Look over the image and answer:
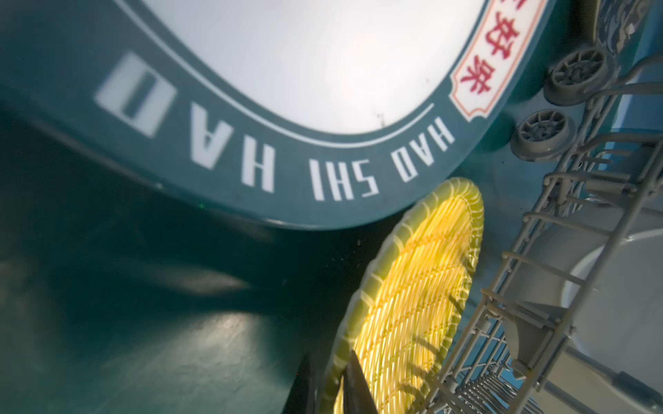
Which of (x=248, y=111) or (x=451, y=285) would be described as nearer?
(x=248, y=111)

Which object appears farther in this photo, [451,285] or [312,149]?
[451,285]

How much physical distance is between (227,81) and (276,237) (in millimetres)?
49

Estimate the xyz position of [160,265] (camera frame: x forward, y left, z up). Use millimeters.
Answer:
(69, 49, -9)

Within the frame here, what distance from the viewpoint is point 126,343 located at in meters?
0.071

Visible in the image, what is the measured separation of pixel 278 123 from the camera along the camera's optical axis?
6.7 cm

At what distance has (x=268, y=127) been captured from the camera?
0.064 metres

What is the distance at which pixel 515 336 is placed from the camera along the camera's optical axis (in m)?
0.147

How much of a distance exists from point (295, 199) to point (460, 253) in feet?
0.489

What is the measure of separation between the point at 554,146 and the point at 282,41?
0.198m

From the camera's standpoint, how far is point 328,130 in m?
0.078

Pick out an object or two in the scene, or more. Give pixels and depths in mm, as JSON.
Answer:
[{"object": "yellow woven plate", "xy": [413, 287], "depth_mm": 146}]

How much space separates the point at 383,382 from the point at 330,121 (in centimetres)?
14.8

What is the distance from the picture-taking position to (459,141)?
0.336 ft

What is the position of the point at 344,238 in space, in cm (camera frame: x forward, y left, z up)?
(11.1, -0.8, -0.4)

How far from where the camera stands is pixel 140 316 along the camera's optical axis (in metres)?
0.071

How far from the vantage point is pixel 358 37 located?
72 millimetres

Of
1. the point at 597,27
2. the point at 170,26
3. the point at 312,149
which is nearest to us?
the point at 170,26
